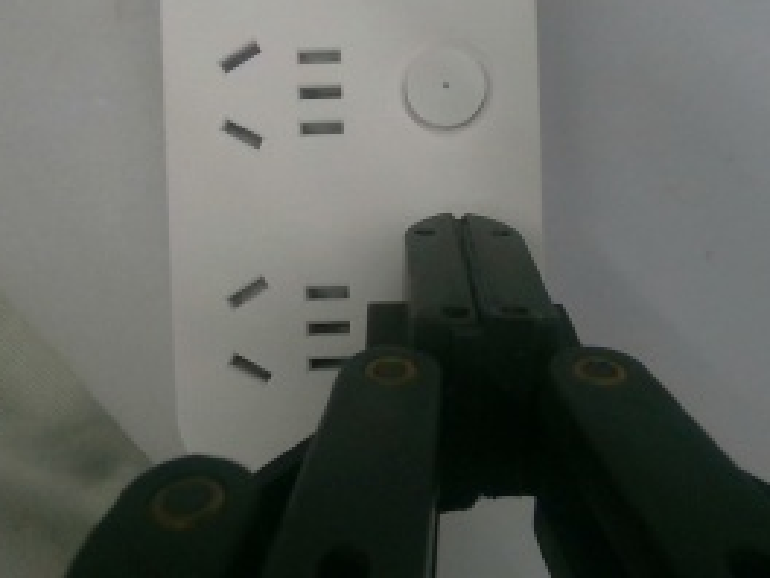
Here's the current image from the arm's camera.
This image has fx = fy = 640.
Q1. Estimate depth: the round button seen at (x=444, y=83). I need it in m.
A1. around 0.111 m

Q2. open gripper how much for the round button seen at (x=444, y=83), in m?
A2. around 0.014 m

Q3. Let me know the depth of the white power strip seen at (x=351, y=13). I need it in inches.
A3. around 4.4 in

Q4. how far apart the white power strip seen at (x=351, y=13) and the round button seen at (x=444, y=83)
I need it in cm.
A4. around 2.1 cm

